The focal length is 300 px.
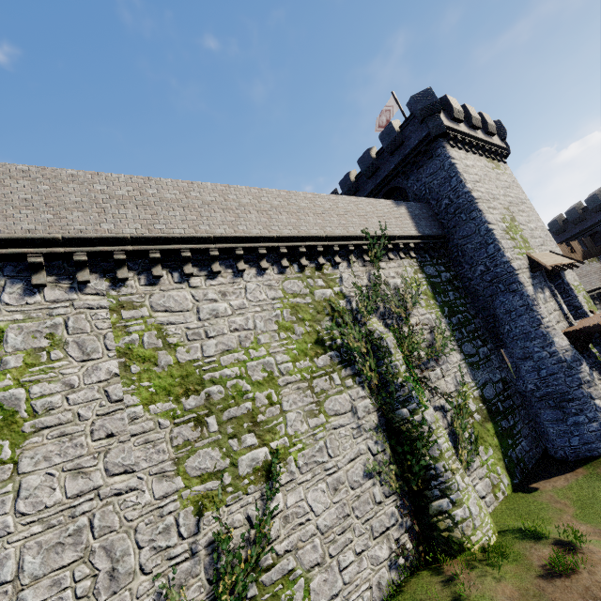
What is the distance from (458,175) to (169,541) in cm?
2254

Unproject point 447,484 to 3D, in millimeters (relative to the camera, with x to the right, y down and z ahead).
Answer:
(5487, 6854, 11219)

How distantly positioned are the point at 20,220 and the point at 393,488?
14.8 metres

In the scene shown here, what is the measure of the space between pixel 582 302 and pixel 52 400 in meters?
28.0

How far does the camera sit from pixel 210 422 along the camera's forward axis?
909 cm

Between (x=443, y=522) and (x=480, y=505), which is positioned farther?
(x=480, y=505)

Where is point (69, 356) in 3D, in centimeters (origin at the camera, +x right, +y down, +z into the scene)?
(-619, 149, 803)

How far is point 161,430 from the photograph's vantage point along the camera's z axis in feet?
27.6

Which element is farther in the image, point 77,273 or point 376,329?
point 376,329

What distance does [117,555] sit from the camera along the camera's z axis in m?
7.02

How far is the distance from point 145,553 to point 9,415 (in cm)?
459

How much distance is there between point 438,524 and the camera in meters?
10.8

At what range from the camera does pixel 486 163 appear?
22.3 metres

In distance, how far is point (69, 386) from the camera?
780 cm

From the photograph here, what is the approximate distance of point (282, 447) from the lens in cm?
984

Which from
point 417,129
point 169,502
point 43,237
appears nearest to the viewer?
point 169,502

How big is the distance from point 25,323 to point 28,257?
1.80m

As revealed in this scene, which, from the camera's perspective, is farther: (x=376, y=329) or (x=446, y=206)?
(x=446, y=206)

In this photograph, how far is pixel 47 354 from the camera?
25.7ft

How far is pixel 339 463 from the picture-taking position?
10586 mm

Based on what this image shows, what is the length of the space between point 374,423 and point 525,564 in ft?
19.3

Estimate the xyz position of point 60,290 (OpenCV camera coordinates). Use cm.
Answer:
(-681, -28, 853)

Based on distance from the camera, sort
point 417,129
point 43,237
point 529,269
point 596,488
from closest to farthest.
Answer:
1. point 43,237
2. point 596,488
3. point 529,269
4. point 417,129
